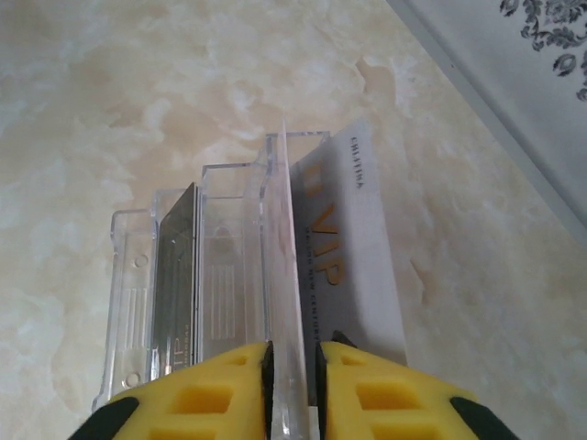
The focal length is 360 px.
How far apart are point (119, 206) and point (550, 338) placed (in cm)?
27.0

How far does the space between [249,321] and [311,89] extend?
168 millimetres

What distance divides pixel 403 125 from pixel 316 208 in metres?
0.172

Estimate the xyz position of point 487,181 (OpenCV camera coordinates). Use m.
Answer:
(0.135, -0.029, 0.250)

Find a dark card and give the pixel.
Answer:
(176,266)

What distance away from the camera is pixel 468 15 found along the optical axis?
28.4 cm

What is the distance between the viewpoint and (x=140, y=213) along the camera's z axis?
213mm

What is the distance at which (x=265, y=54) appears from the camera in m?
0.268

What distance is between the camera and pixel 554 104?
0.832 feet

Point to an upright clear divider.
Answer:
[282, 258]

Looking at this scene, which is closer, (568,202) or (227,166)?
(227,166)

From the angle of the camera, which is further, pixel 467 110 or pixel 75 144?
pixel 467 110

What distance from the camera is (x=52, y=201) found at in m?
0.209

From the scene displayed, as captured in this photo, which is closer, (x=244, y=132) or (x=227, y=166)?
(x=227, y=166)

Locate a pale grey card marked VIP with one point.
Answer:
(353, 248)

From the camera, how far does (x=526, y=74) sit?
26.3cm

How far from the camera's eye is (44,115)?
9.00 inches

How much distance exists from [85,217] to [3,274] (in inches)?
1.95

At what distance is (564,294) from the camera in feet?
0.742

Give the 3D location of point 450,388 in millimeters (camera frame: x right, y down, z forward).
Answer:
(29, 30, 66)
